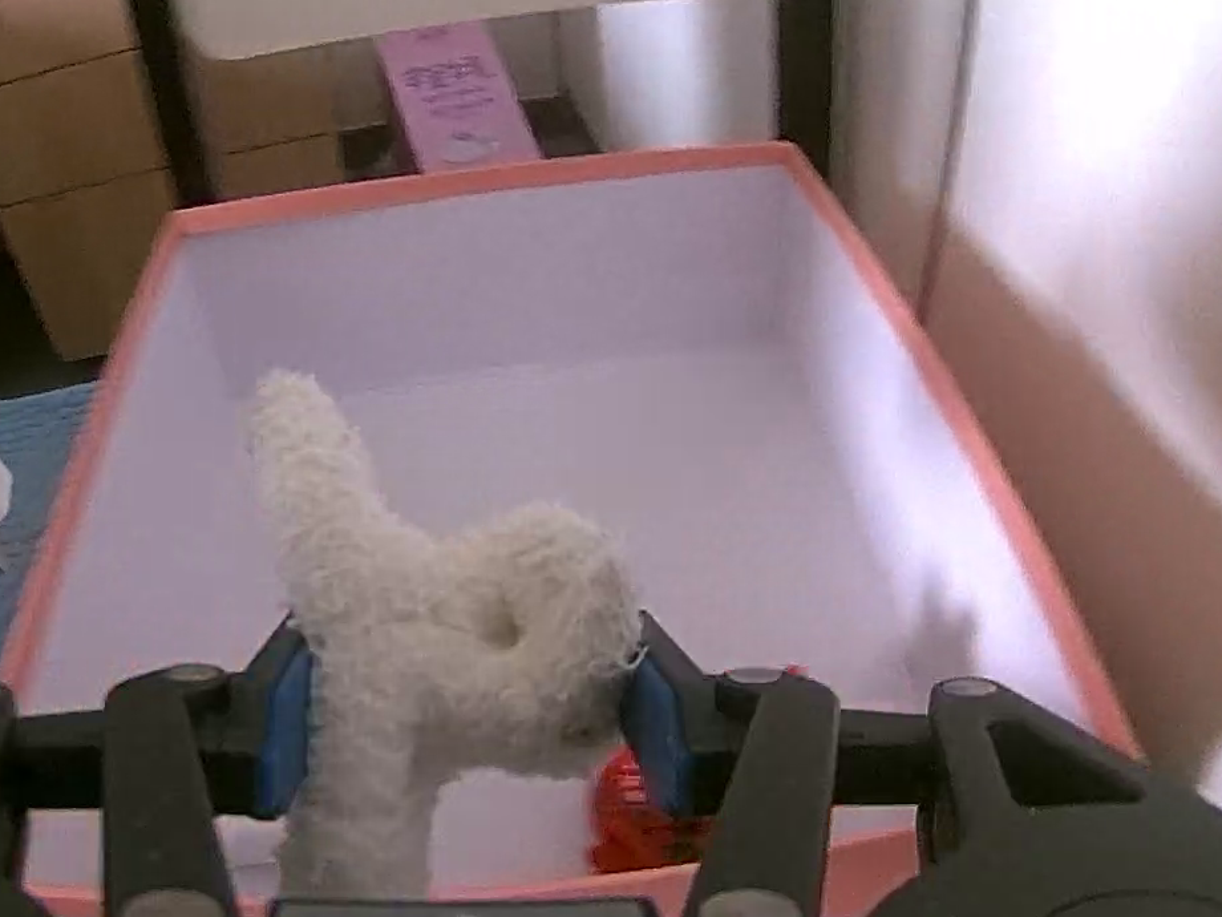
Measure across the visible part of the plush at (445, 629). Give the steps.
True size: about 4.2 cm
Edges: (307, 638), (638, 617)
Size in pixels = sqrt((638 - 307)^2 + (638 - 617)^2) = 332 px
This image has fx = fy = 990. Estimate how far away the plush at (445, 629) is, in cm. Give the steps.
Depth = focal length * true size / size in pixels = 990 * 4.2 / 332 = 12.5 cm
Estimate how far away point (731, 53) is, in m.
0.737
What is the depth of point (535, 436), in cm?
48.4
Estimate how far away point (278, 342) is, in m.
0.506
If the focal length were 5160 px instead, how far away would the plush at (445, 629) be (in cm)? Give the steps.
Depth = focal length * true size / size in pixels = 5160 * 4.2 / 332 = 65.3 cm
